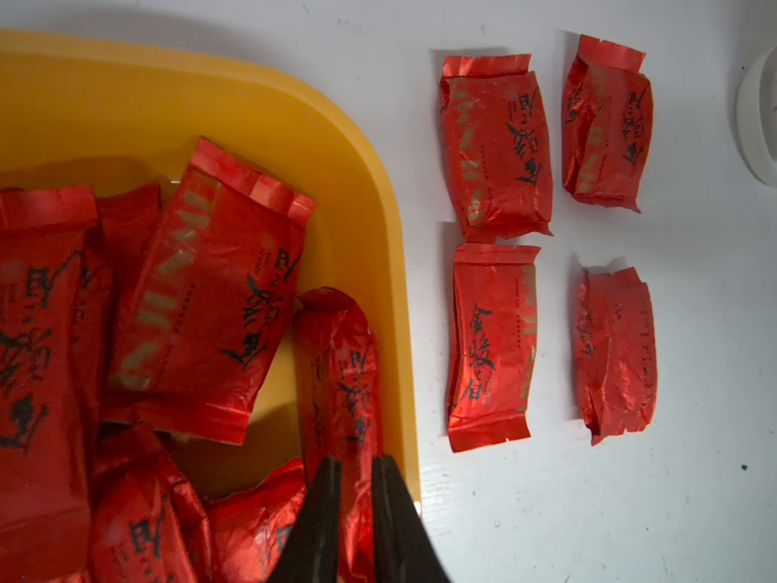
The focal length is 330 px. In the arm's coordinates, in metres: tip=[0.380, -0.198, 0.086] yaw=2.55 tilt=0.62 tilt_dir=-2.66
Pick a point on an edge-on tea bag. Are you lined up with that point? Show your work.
Edge-on tea bag: pixel (340, 370)
Going straight down, the gripper lands at: (348, 453)
Gap right in the image ≈ -0.002 m
Gap up in the image ≈ 0.024 m
Image right, in the arm's axes = (cos(yaw), sin(yaw)) = (cos(2.55), sin(2.55)) = (-0.830, 0.558)
Image up, in the arm's axes = (-sin(yaw), cos(yaw)) = (-0.558, -0.830)
Move = gap right * image right + gap up * image up = -0.002 * (-0.830, 0.558) + 0.024 * (-0.558, -0.830) = (-0.012, -0.021) m
Goal = tip + move = (0.380, -0.198) + (-0.012, -0.021) = (0.368, -0.219) m
Length of the move = sqrt((-0.012)^2 + (-0.021)^2) = 0.024 m
Lined up (within 0.02 m)? 0.024 >= 0.02, so no
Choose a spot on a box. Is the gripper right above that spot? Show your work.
Box: pixel (325, 126)
Going straight down, the gripper lands at: (348, 453)
Gap right in the image ≈ -0.008 m
Gap up in the image ≈ 0.098 m
Image right, in the arm's axes = (cos(yaw), sin(yaw)) = (cos(2.55), sin(2.55)) = (-0.830, 0.558)
Image up, in the arm's axes = (-sin(yaw), cos(yaw)) = (-0.558, -0.830)
Move = gap right * image right + gap up * image up = -0.008 * (-0.830, 0.558) + 0.098 * (-0.558, -0.830) = (-0.048, -0.086) m
Goal = tip + move = (0.380, -0.198) + (-0.048, -0.086) = (0.332, -0.284) m
Length of the move = sqrt((-0.048)^2 + (-0.086)^2) = 0.098 m
Lined up (within 0.02 m)? 0.098 >= 0.02, so no
